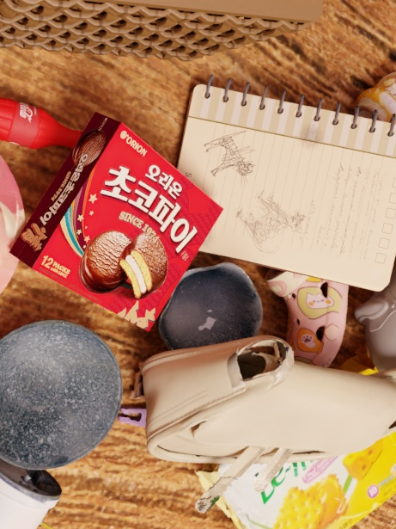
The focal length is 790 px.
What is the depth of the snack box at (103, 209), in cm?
67.9
